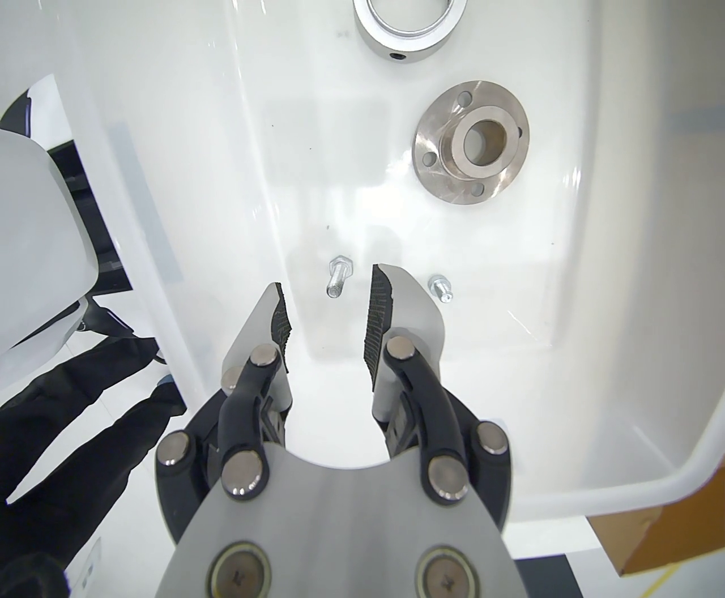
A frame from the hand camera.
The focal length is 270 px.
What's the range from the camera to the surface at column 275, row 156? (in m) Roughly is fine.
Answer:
0.15 meters
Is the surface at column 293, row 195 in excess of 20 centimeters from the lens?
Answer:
No
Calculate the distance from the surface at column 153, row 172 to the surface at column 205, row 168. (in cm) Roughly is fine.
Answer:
3 centimeters
